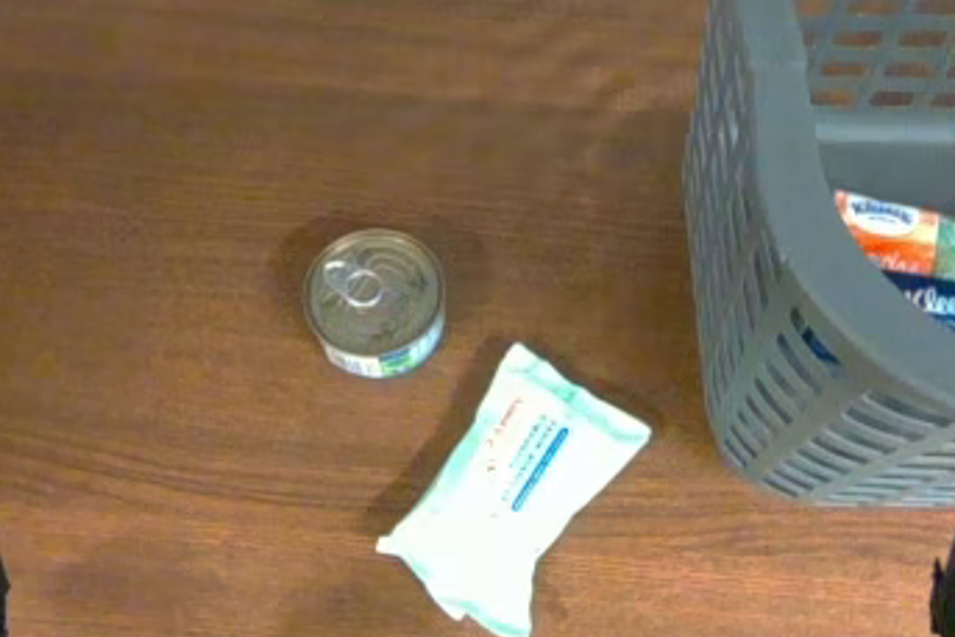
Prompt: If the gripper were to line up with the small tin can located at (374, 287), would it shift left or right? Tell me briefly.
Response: Confirmed: left.

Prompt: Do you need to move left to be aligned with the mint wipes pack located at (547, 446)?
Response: No.

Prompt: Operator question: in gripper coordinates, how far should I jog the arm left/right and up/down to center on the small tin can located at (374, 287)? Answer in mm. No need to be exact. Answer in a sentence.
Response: Aligning the claw with the small tin can located at (374, 287) in the tool frame takes 69 mm left and 156 mm down.

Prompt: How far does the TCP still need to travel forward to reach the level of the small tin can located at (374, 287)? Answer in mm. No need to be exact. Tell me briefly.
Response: 357 mm forward.

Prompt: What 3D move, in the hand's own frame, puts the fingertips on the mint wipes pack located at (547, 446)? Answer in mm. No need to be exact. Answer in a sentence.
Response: Go 22 mm right, 210 mm down and 292 mm forward.

